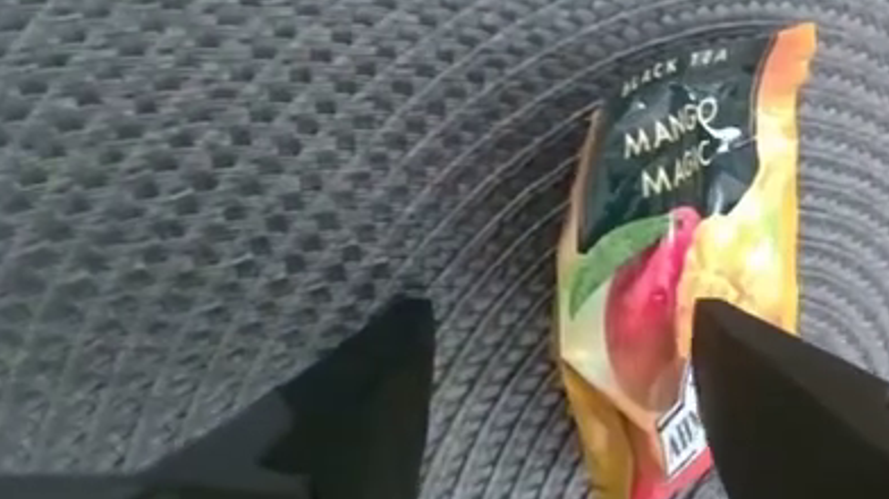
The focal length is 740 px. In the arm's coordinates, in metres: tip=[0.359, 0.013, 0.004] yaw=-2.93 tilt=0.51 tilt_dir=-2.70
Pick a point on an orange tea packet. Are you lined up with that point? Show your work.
Orange tea packet: at (681, 227)
Going straight down, the gripper lands at: (565, 336)
Error right in the picture ≈ 0.010 m
Error up in the picture ≈ 0.018 m
Picture right, in the arm's axes = (cos(yaw), sin(yaw)) = (cos(-2.93), sin(-2.93)) = (-0.978, -0.210)
Picture up, in the arm's axes = (-sin(yaw), cos(yaw)) = (0.210, -0.978)
Move = error right × picture right + error up × picture up = 0.010 × (-0.978, -0.210) + 0.018 × (0.210, -0.978) = (-0.006, -0.020) m
Goal = tip + move = (0.359, 0.013) + (-0.006, -0.020) = (0.353, -0.007) m
Length of the move = √((-0.006)² + (-0.020)²) = 0.021 m
Lined up (within 0.02 m)? 0.021 ≥ 0.02, so no
